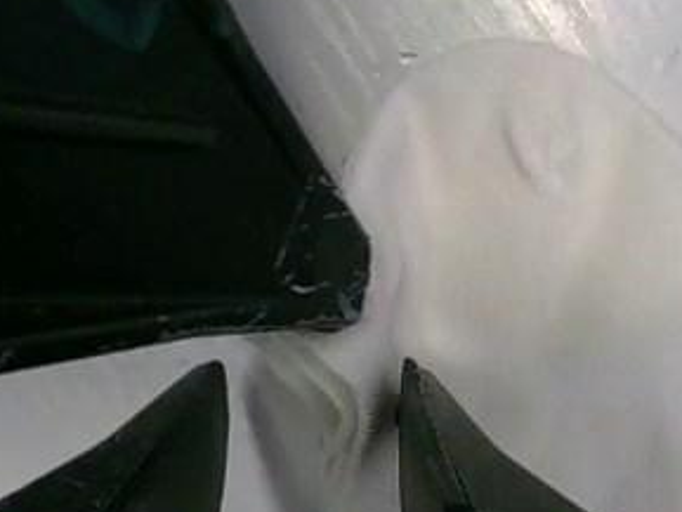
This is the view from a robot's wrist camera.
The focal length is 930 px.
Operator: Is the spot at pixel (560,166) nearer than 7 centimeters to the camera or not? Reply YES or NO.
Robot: NO
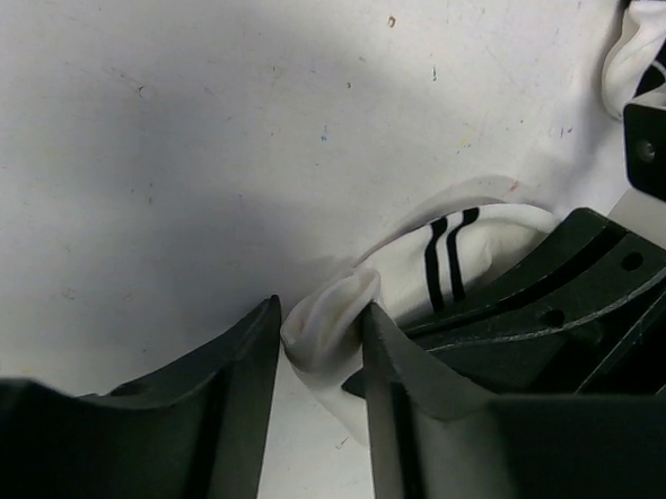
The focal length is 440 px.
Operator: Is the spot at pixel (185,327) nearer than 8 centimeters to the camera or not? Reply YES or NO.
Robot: NO
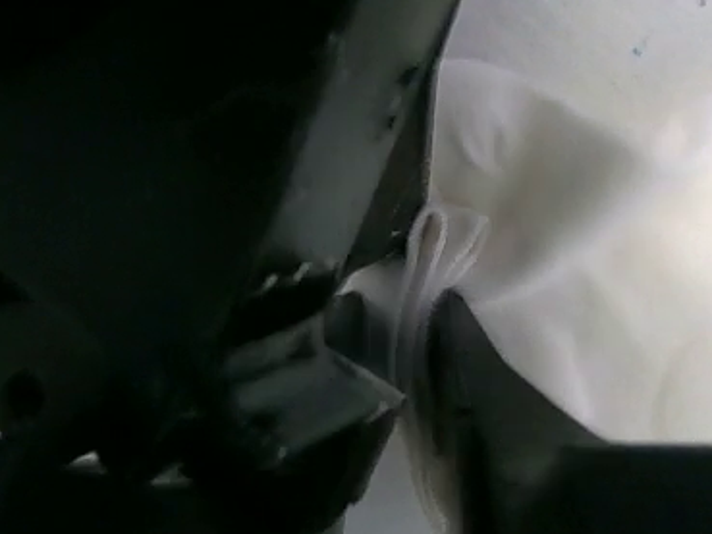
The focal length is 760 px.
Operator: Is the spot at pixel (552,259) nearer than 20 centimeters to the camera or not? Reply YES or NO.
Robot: YES
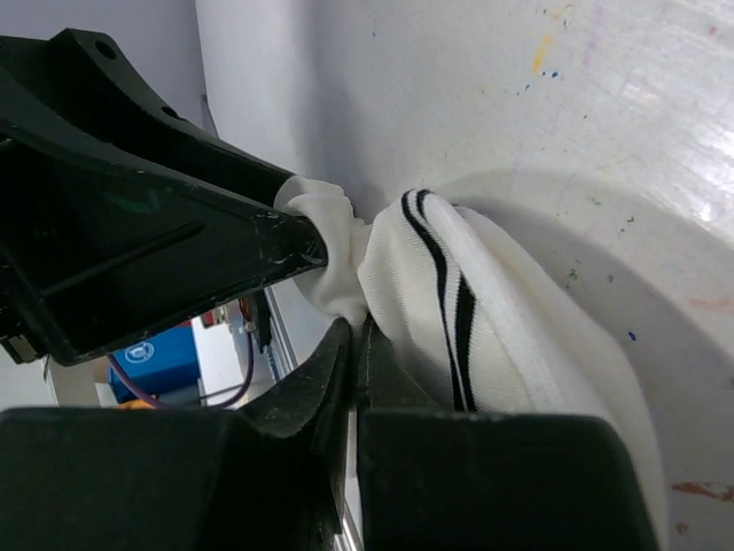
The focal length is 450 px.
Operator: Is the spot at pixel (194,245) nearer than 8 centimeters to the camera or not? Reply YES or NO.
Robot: NO
